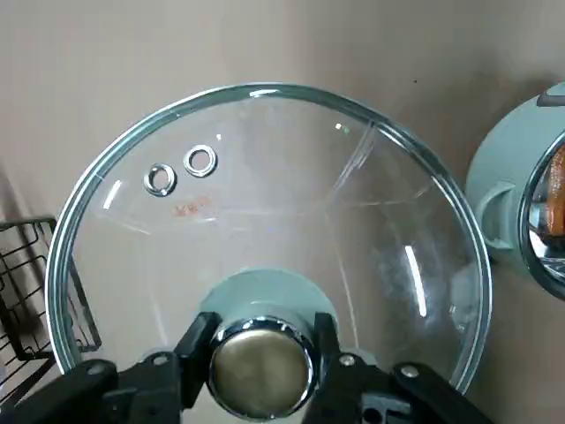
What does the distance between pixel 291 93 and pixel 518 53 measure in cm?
40.3

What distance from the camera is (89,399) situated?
9.2 centimetres

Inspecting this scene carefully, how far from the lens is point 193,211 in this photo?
0.23m

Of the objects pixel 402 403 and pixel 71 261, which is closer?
pixel 402 403

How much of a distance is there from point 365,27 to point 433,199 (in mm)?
317

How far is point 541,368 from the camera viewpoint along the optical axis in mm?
556

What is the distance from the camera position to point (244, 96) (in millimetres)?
190

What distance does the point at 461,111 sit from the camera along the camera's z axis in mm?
449

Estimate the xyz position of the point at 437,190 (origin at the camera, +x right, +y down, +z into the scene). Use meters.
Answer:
(0.089, -0.015, 0.198)

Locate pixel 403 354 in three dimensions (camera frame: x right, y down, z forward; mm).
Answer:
(78, 90, 222)

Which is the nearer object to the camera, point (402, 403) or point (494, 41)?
point (402, 403)

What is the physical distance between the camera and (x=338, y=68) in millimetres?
438

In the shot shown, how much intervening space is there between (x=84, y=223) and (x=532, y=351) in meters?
0.66

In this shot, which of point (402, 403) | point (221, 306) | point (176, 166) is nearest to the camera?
point (402, 403)

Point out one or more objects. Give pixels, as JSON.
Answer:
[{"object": "lid", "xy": [265, 202]}]

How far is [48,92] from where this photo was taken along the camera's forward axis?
1.487ft

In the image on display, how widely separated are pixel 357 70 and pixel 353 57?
16 millimetres

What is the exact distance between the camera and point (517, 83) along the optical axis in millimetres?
438
